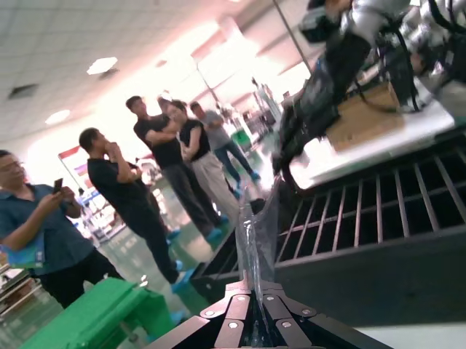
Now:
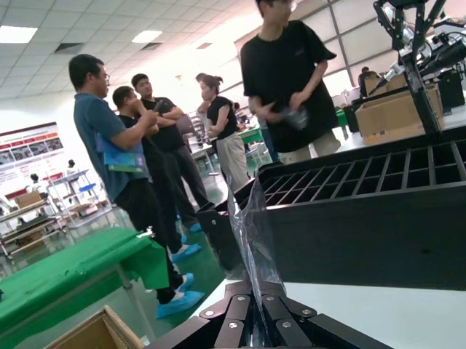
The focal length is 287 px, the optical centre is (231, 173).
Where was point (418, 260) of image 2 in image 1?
[406, 302]
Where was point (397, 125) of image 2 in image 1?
[362, 129]
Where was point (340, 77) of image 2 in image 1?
[299, 69]
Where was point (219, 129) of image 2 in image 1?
[193, 151]
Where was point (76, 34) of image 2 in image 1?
[27, 76]
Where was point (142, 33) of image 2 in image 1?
[95, 63]
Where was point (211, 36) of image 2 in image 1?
[166, 54]
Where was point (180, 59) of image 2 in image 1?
[140, 81]
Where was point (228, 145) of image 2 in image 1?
[204, 166]
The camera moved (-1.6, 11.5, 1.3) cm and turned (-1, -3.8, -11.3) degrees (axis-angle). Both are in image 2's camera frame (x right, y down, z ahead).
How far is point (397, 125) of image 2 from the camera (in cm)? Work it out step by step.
Match in image 1: (362, 129)
Lens distortion: small
With the camera's turn undone = (362, 129) rotated by (1, 3.8, 11.3) degrees = (393, 152)
Parallax in y = 152 - 125 = 27 px
Pixels from centre = 152 - 173 = -21 px
Depth = (focal length * move down - pixels from centre * move ahead) / parallax = (287 * 11.5 - (-21) * 1.3) / 27 = (3300.5 - (-27.3)) / 27 = 3327.8 / 27 = 123.3 cm
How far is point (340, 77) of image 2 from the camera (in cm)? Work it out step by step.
Match in image 1: (299, 69)
Lens distortion: small
With the camera's turn undone = (299, 69) rotated by (1, 3.8, 11.3) degrees = (340, 79)
Parallax in y = 79 - 77 = 2 px, too small to triangulate
Depth ≈ 764.1 cm
